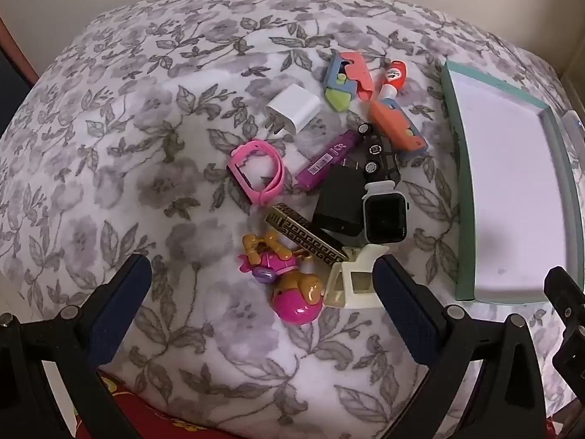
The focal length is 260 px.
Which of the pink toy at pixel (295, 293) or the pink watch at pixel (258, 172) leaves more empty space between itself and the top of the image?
The pink toy.
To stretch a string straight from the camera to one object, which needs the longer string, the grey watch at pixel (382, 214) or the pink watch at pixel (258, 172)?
The pink watch.
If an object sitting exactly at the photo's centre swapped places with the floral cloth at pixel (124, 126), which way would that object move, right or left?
Left.
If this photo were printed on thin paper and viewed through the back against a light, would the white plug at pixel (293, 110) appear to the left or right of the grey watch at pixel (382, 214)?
Right.
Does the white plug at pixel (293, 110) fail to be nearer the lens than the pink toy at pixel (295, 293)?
Yes.
